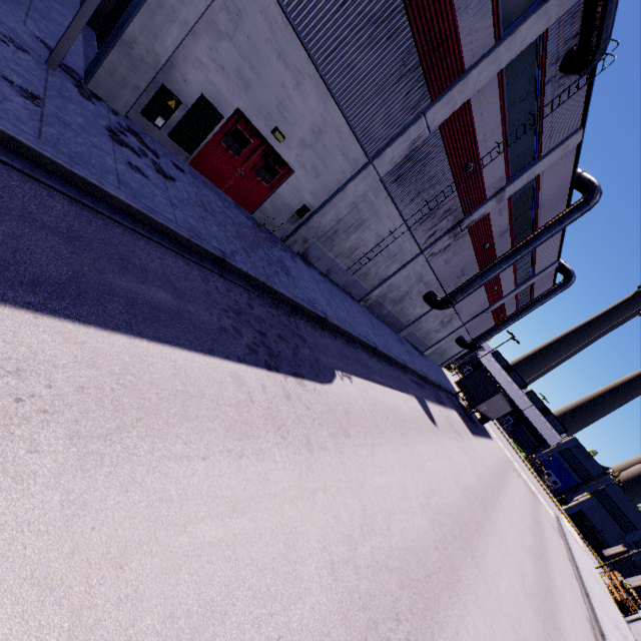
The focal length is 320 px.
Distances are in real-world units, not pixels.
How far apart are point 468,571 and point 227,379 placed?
832cm

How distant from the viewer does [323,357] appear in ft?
32.4

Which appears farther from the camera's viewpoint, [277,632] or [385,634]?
[385,634]

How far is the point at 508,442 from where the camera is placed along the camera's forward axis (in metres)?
57.5

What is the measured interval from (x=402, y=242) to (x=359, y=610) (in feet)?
54.3

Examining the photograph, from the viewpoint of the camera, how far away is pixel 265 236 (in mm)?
12484

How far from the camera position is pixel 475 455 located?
819 inches

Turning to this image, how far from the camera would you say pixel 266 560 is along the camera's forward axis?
390 cm

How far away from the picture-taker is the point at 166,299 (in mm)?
5547

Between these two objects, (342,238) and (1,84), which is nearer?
(1,84)

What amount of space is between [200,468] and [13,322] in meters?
2.57

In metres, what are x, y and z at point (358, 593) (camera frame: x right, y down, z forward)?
(0.56, 4.05, 4.75)

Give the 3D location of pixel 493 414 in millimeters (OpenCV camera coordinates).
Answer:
(18951, 10272, 35156)

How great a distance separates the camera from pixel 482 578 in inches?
348

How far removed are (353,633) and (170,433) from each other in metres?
3.57

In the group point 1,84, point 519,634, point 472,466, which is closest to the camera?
point 1,84

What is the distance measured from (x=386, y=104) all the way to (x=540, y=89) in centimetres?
790

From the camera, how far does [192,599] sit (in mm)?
3014

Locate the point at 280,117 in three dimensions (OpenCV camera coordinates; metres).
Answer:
(-1.29, -6.62, 10.46)

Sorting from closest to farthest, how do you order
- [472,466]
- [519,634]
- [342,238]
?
1. [519,634]
2. [342,238]
3. [472,466]

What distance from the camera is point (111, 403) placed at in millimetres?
3594

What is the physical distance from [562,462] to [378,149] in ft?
248

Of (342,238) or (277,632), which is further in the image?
(342,238)
